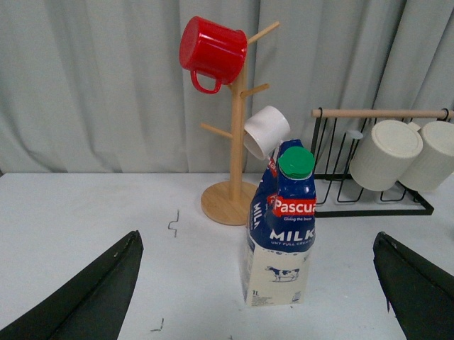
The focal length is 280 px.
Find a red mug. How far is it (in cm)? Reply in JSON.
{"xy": [213, 49], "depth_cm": 35.3}
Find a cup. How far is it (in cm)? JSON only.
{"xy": [267, 127], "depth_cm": 46.0}
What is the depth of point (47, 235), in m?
0.460
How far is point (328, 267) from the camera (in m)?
0.413
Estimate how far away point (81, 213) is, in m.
0.507
